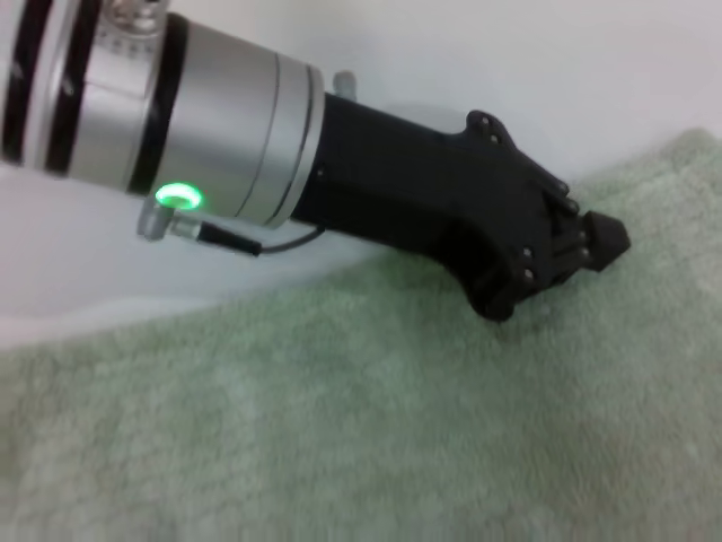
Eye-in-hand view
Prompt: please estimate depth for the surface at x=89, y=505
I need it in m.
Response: approximately 0.233 m

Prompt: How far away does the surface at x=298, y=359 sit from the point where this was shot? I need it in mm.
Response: approximately 258 mm

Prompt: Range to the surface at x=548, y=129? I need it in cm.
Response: approximately 32.0 cm

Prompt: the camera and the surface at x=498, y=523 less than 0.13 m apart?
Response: no

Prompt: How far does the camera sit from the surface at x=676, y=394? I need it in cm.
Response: approximately 25.2 cm

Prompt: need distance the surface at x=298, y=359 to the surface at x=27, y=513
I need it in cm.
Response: approximately 10.4 cm

